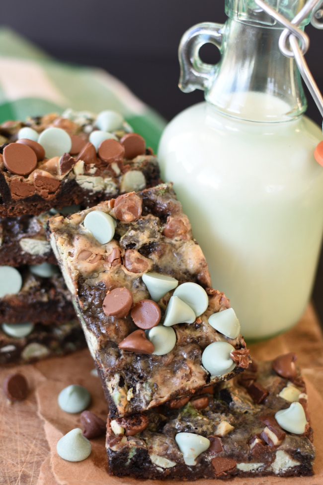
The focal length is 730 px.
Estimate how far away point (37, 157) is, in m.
0.256
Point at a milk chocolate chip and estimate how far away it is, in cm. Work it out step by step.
Pixel: (137, 343)
Edges: (120, 341), (153, 345)
Span in the image = sqrt((153 - 120)**2 + (345 - 341)**2) = 33 px
True span ~ 1.0 cm
Distance from the camera = focal length * true span / span in the image = 730 * 1.0 / 33 = 22.1 cm
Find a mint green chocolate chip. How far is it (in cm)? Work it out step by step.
Pixel: (218, 358)
Edges: (216, 376), (220, 341)
Span in the image = sqrt((220 - 216)**2 + (376 - 341)**2) = 35 px
True span ~ 1.1 cm
Distance from the camera = focal length * true span / span in the image = 730 * 1.1 / 35 = 22.9 cm
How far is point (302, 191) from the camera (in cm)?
25.6
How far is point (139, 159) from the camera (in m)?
0.272
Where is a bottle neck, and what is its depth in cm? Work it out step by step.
Pixel: (255, 76)
Edges: (226, 22), (279, 121)
Span in the image = sqrt((279 - 226)**2 + (121 - 22)**2) = 112 px
True span ~ 4.0 cm
Distance from the camera = focal length * true span / span in the image = 730 * 4.0 / 112 = 26.1 cm
